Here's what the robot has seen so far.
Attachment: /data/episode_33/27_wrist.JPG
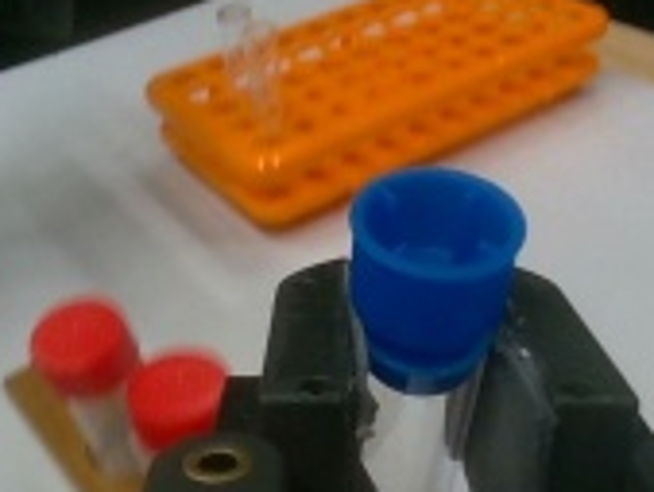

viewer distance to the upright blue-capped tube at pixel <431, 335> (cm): 8.0
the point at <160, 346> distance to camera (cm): 36.5
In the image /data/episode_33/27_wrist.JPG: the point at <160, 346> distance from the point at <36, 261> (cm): 10.2
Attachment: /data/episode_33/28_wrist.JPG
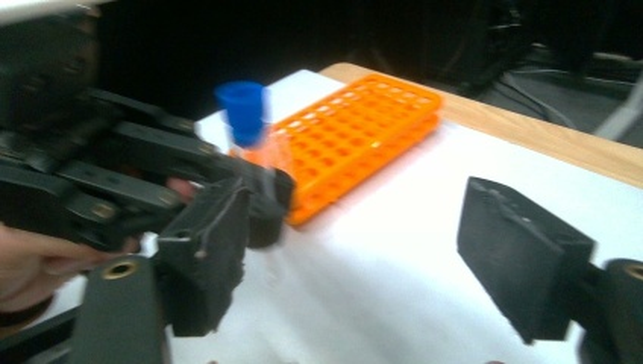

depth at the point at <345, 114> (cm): 39.5
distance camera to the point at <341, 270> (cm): 29.2
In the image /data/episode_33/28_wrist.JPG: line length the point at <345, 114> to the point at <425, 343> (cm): 25.7
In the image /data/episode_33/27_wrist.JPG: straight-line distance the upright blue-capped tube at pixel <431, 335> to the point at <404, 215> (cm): 1.3
